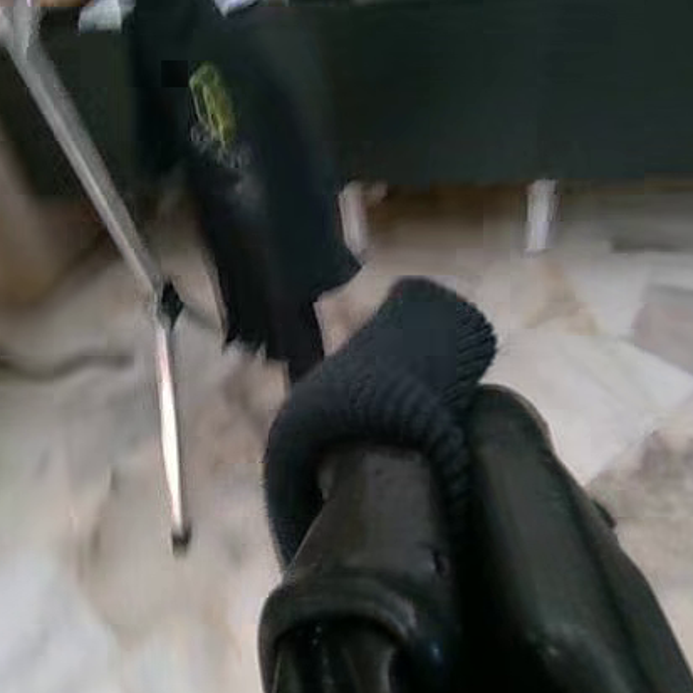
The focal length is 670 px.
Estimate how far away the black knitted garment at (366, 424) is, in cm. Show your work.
Physical span ≈ 2.1 cm
Edges: (282, 408), (464, 443)
Apparent span = √((464 − 282)² + (443 − 408)²) = 185 px
Depth = focal length × physical span / apparent span = 670 × 2.1 / 185 = 7.6 cm
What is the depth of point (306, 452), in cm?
7.6
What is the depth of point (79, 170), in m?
0.824
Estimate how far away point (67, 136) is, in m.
0.793
